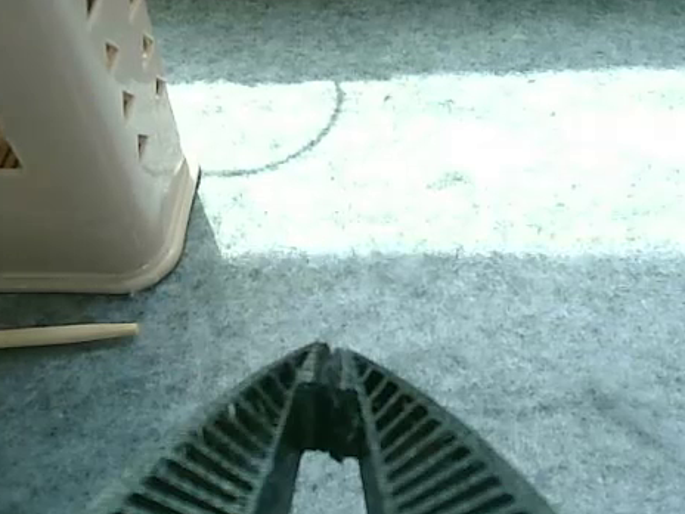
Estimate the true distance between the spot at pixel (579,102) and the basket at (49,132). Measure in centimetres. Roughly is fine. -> about 21 cm
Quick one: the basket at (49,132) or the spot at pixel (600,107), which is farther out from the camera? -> the spot at pixel (600,107)
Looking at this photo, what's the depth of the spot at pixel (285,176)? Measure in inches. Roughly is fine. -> about 10 in
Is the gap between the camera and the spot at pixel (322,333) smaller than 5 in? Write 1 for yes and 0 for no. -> 0
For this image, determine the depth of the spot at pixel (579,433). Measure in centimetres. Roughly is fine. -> about 19 cm
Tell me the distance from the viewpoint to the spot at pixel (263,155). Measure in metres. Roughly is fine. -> about 0.27 m
